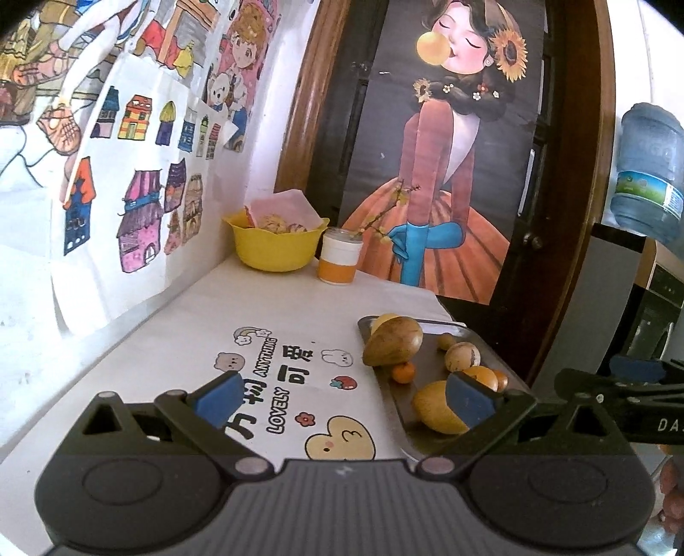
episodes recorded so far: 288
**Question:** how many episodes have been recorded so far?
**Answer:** 288 episodes have been recorded so far.

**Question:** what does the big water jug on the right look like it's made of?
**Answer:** It looks like clear bluish plastic.

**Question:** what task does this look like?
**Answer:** handling fruit-like items on a tray

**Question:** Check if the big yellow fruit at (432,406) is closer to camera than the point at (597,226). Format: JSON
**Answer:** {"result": true}

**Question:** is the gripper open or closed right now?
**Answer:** The gripper is open, with its blue pads spread wide apart.

